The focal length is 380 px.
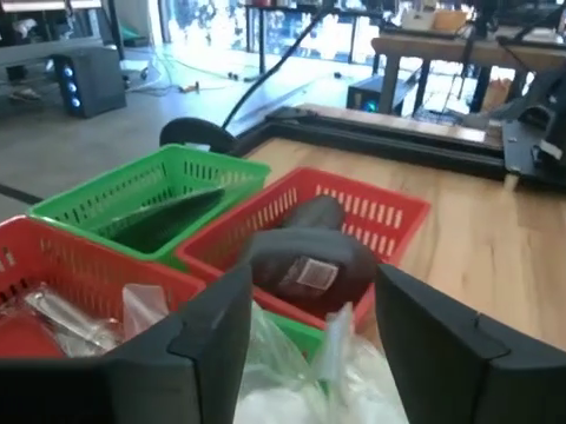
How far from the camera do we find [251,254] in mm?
199

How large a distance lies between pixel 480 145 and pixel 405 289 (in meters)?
0.48

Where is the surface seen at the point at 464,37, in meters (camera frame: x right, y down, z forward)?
(0.723, -0.699, 1.513)

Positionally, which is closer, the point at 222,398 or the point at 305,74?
the point at 222,398

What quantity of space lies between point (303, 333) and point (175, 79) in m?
4.44

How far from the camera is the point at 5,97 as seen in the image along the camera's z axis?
3.47 m

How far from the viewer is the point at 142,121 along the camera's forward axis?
3188 millimetres

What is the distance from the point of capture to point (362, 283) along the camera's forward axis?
9.22 inches

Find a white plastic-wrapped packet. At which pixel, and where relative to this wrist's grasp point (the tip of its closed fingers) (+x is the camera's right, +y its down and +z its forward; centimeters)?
(305, 383), offset (-0.1, 5.0, 4.5)

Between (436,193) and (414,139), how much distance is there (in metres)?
0.14

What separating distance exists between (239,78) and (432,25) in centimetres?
289.7

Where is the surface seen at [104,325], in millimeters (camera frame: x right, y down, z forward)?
(-108, 69, 230)

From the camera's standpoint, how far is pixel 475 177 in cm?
45.2

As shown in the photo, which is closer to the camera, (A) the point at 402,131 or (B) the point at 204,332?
(B) the point at 204,332

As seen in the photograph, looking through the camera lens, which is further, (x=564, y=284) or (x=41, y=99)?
(x=41, y=99)

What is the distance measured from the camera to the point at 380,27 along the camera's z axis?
5.646 ft

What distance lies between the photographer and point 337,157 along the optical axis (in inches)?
19.51

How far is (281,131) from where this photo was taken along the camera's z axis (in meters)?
0.55
